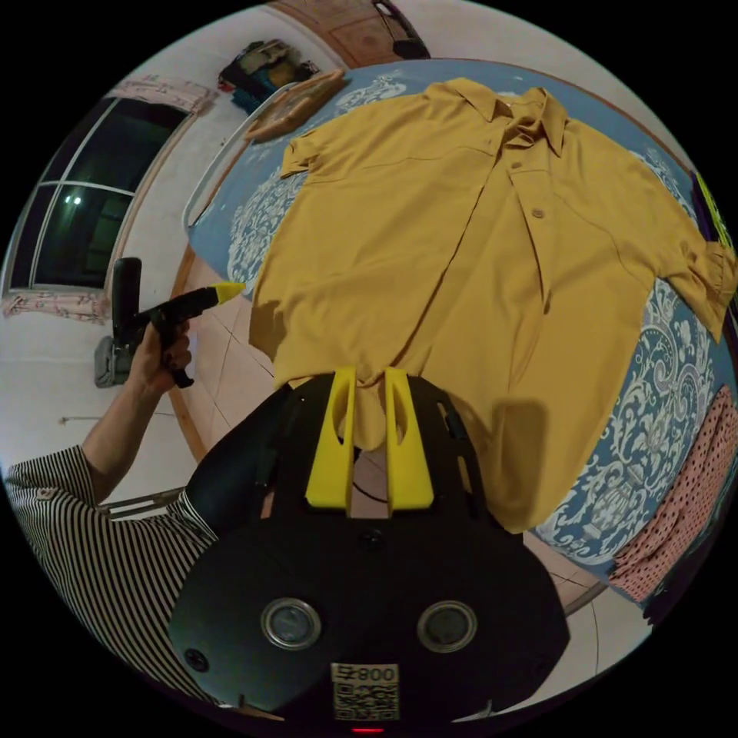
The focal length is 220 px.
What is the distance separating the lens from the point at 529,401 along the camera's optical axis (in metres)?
0.24

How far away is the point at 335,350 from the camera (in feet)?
1.17

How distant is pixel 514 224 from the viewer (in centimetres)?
24.0

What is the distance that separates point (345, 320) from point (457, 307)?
18.6 cm

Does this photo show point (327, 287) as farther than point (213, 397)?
No

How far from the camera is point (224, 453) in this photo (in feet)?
1.08

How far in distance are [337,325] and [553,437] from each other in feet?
1.26

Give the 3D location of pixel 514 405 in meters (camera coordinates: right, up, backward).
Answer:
(0.194, -0.042, -0.254)

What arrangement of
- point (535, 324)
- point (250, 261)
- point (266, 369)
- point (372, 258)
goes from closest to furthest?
point (535, 324), point (372, 258), point (250, 261), point (266, 369)

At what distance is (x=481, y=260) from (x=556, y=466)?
1.029ft

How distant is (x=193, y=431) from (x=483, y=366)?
3183mm

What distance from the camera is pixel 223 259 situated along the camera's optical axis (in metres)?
0.61

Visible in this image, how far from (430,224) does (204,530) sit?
693 millimetres

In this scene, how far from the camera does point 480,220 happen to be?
26.8 cm

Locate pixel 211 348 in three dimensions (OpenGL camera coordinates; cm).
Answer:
(-178.2, 29.0, -199.5)

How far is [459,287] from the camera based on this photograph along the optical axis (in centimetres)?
28.6

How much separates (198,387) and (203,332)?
66.7cm

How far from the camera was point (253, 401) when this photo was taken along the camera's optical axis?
5.361 feet

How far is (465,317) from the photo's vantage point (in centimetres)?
27.6

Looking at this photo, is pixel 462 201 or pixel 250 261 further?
pixel 250 261

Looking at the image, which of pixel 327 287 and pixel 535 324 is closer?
pixel 535 324

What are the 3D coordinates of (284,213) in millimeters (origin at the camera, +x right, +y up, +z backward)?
(-244, 452, -477)

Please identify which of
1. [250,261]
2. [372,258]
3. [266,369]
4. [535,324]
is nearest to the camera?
[535,324]
